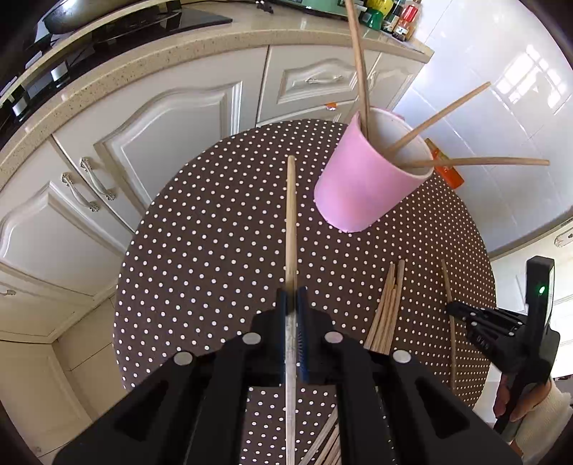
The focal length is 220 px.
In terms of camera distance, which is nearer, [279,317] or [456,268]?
[279,317]

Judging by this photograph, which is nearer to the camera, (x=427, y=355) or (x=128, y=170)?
(x=427, y=355)

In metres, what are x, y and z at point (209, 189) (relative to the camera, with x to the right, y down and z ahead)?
(-0.085, -0.053, 0.224)

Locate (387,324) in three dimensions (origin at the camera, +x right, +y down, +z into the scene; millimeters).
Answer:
(105, 90, 204)

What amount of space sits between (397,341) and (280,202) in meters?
0.204

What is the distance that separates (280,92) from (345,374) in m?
0.551

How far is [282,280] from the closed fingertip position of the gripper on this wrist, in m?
0.078

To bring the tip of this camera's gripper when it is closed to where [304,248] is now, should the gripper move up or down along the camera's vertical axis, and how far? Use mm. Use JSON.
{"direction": "up", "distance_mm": 26}

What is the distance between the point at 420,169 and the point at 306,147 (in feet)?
0.518

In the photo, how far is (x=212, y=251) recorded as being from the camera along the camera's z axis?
203 mm

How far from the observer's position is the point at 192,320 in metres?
0.176

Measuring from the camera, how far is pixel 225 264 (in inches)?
7.90

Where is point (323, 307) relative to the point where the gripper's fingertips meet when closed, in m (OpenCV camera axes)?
(0.035, 0.032, 0.077)

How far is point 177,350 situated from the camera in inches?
6.39

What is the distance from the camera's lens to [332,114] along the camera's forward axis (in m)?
0.664

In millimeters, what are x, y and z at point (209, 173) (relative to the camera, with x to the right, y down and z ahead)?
(-89, -75, 230)

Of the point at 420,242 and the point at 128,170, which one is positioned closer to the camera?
the point at 420,242

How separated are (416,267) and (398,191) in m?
0.135

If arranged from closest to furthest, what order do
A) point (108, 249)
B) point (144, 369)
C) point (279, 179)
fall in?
point (144, 369) → point (279, 179) → point (108, 249)

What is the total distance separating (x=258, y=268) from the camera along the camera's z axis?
20.6 centimetres

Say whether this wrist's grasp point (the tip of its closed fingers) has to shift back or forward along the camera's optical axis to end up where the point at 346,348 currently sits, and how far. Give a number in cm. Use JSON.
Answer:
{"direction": "back", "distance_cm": 5.8}

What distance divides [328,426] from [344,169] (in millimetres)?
246

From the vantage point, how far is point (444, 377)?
0.199 metres

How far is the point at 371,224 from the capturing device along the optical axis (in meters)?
0.252

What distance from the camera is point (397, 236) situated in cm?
25.5

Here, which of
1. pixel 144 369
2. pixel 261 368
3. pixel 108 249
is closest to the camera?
pixel 261 368

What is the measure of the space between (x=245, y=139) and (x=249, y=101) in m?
0.240
